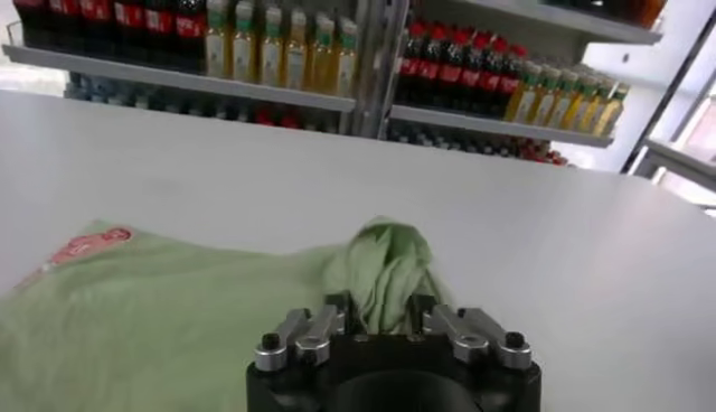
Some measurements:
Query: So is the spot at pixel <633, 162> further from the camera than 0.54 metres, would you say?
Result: yes
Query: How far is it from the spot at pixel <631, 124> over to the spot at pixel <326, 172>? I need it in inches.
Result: Somewhere around 80.5 inches.
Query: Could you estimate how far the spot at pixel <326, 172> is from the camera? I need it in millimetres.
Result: Somewhere near 491 millimetres.
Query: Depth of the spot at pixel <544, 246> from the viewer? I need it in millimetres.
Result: It's 441 millimetres away.
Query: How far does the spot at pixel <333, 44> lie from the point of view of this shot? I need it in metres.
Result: Close to 1.066 metres.
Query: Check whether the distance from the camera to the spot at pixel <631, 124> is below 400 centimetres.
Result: yes
